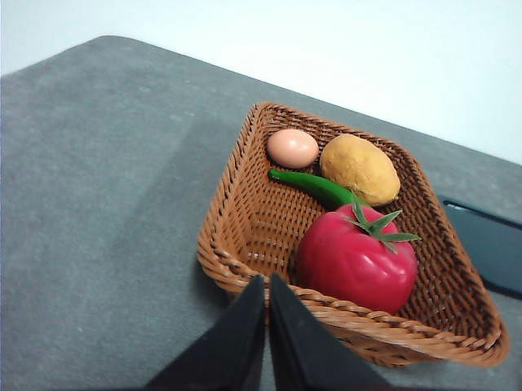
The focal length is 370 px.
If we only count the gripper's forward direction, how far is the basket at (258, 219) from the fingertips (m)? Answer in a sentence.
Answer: The along-axis distance from the fingertips to the basket at (258, 219) works out to 0.196 m.
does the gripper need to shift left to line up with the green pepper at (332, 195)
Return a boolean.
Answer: false
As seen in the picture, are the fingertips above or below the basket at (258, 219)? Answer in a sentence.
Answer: The fingertips appear below the basket at (258, 219) in the picture.
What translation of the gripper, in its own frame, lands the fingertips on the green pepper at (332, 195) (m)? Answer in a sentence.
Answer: In the tool frame, the offset from the fingertips to the green pepper at (332, 195) is 0.062 m right, 0.054 m down and 0.230 m forward.
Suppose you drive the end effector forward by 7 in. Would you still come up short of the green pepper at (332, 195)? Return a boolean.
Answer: true
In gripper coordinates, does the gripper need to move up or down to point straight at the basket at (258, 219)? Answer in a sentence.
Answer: For pointing at the basket at (258, 219), the required vertical shift in the gripper's frame is down.
